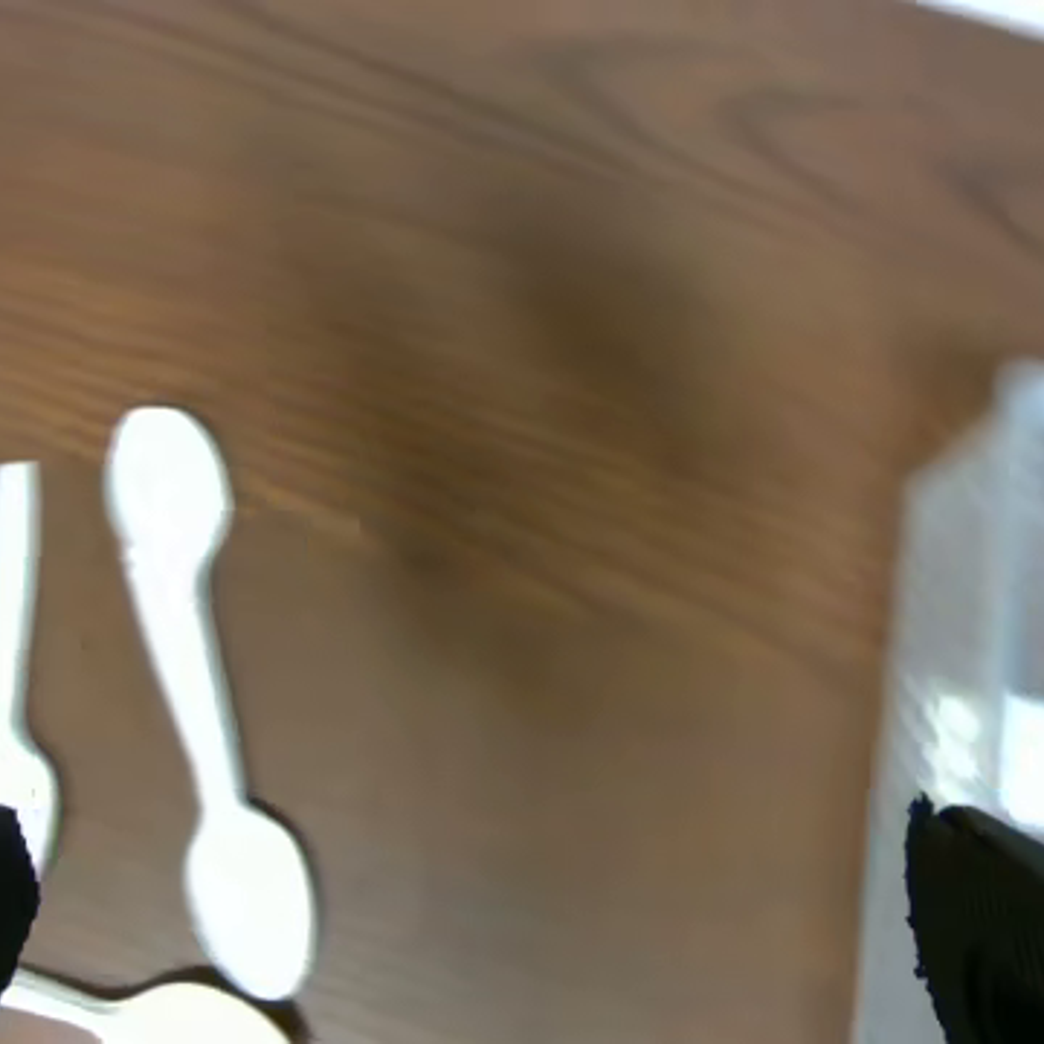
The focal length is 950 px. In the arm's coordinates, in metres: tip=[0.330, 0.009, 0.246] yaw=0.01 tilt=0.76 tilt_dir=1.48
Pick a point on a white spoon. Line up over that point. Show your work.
White spoon: pixel (166, 474)
Where the gripper would land: (384, 827)
Gap right in the image ≈ -0.088 m
Gap up in the image ≈ 0.128 m
Image right, in the arm's axes = (cos(yaw), sin(yaw)) = (cos(0.01), sin(0.01)) = (1.000, 0.010)
Image up, in the arm's axes = (-sin(yaw), cos(yaw)) = (-0.010, 1.000)
Move = gap right · image right + gap up · image up = -0.088 · (1.000, 0.010) + 0.128 · (-0.010, 1.000) = (-0.089, 0.127) m
Target = tip + move = (0.330, 0.009) + (-0.089, 0.127) = (0.241, 0.136) m
Distance to move = √((-0.089)² + 0.127²) = 0.155 m
Lined up before the move (within 0.02 m)? 0.155 ≥ 0.02, so no
